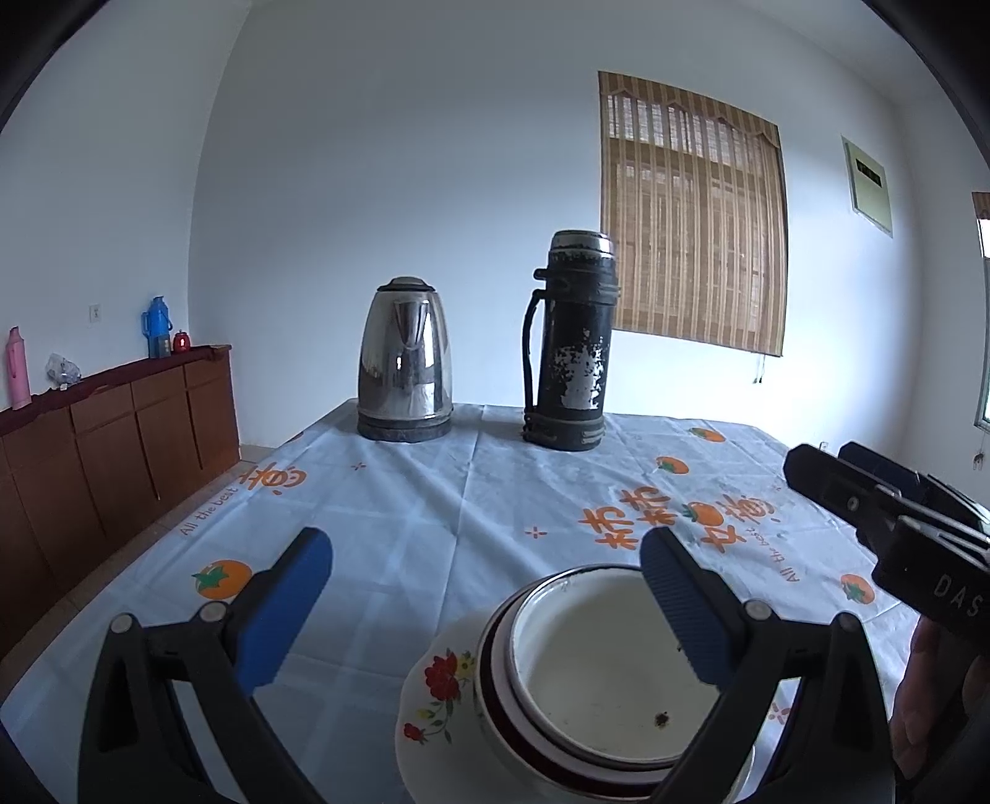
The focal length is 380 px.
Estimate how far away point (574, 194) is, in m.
1.56
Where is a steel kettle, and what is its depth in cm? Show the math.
Pixel: (406, 359)
Edge pixels: (359, 359), (450, 359)
Size in pixels = 450 - 359 = 91 px
Actual size ≈ 14.5 cm
Depth = focal length · actual size / size in pixels = 380 · 14.5 / 91 = 60.5 cm
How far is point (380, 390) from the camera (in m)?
0.56
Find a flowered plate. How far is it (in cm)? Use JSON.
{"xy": [434, 681], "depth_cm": 15.3}
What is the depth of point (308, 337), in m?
1.91
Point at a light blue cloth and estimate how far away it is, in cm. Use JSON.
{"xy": [434, 495], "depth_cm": 41.7}
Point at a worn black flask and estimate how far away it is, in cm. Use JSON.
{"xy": [573, 341], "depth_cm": 52.5}
